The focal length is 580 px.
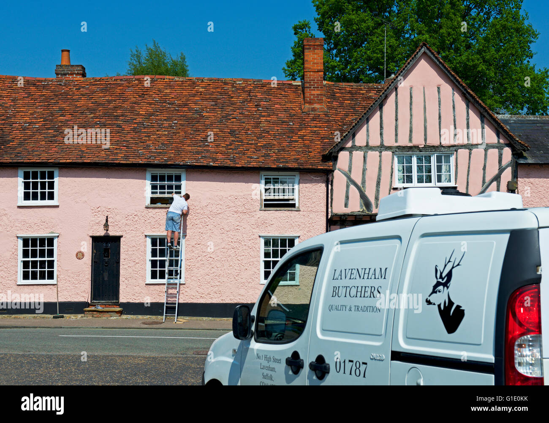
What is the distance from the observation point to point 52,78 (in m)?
22.8

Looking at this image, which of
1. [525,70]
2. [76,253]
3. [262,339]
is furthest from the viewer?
[525,70]

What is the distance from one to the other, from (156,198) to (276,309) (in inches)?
595

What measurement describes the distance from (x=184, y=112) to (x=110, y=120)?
265 centimetres

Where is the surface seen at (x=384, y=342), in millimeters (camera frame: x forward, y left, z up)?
(3516, -672, -794)

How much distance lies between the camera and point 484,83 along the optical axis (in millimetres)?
32969

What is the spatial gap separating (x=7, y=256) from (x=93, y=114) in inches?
226

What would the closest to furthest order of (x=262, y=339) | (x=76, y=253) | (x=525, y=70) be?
(x=262, y=339) → (x=76, y=253) → (x=525, y=70)

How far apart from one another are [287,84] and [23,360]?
52.3 ft

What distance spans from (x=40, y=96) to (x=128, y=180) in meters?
5.77

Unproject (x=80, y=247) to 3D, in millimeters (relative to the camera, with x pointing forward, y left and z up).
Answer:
(18922, 6368, -1189)

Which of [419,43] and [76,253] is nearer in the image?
[76,253]

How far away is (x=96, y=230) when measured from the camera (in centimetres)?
1903

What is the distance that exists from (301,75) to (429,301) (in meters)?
33.0

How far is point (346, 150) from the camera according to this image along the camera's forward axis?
63.4 feet

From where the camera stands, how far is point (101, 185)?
19109mm

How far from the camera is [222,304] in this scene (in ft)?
62.7

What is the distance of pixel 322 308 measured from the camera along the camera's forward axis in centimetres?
422

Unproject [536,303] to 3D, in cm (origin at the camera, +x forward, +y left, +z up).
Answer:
(276, -125, -44)

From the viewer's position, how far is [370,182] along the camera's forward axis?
19266mm

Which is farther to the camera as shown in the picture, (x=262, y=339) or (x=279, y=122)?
(x=279, y=122)

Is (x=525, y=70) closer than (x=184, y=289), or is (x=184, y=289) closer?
(x=184, y=289)

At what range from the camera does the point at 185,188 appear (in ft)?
63.4
